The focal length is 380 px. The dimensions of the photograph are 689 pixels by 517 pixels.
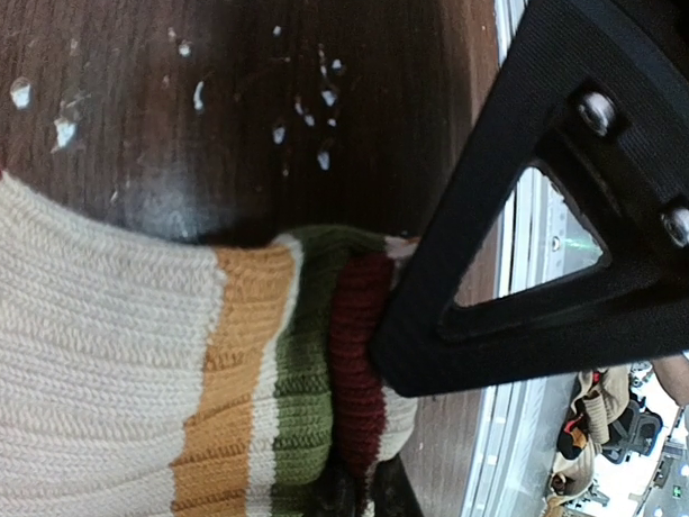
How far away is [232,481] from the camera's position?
6.4 centimetres

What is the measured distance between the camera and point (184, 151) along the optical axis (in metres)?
0.06

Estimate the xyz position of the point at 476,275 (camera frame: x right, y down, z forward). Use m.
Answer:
(0.053, 0.007, 0.146)

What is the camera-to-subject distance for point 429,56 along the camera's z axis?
0.11 m

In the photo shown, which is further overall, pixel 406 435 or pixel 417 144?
pixel 417 144

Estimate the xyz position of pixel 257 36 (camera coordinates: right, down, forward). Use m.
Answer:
(-0.017, -0.044, 0.065)

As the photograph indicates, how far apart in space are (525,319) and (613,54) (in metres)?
0.05

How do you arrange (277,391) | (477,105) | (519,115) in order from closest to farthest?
(519,115) < (277,391) < (477,105)

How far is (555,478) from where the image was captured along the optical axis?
0.47m

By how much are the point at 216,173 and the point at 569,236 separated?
27.6cm

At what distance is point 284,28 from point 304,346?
66mm

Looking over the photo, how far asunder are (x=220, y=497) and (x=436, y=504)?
0.14 m

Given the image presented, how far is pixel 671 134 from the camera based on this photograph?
1.54 inches

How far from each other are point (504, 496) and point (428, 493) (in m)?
0.16

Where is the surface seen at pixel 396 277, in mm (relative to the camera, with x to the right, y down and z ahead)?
(11, 4, 78)

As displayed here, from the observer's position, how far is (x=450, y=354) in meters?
0.07

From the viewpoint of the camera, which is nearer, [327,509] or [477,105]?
[327,509]

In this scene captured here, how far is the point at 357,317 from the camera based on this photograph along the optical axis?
0.248 feet

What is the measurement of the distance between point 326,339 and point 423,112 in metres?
0.07

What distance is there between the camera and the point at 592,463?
17.26 inches

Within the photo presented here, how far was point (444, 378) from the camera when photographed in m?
0.07

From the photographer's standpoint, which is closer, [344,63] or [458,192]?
[458,192]

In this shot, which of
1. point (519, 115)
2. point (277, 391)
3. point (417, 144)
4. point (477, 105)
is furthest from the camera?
point (477, 105)
